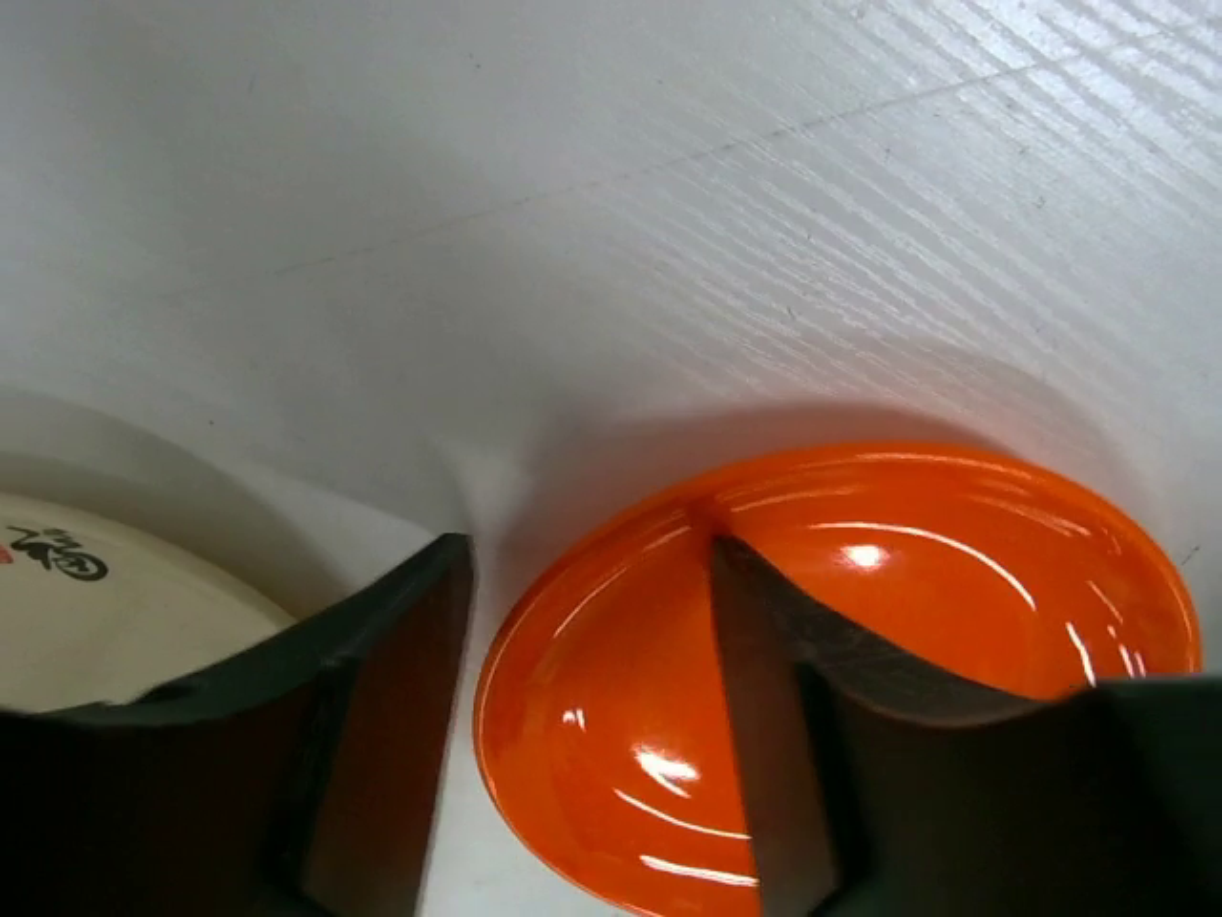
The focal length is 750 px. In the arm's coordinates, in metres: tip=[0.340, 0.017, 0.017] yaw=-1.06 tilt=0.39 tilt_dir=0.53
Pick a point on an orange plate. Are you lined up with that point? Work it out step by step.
Orange plate: pixel (995, 568)
Where the gripper would land: (587, 549)
Offset right in the picture ≈ 0.083 m
Offset up in the picture ≈ -0.004 m
Picture right, in the arm's axes = (cos(yaw), sin(yaw)) = (cos(-1.06), sin(-1.06)) = (0.489, -0.872)
Picture up, in the arm's axes = (-sin(yaw), cos(yaw)) = (0.872, 0.489)
Move = offset right · picture right + offset up · picture up = 0.083 · (0.489, -0.872) + (-0.004) · (0.872, 0.489) = (0.037, -0.074) m
Target = tip + move = (0.340, 0.017) + (0.037, -0.074) = (0.377, -0.057) m
Distance to move = √(0.037² + (-0.074)²) = 0.083 m
Lined up (within 0.02 m)? 0.083 ≥ 0.02, so no
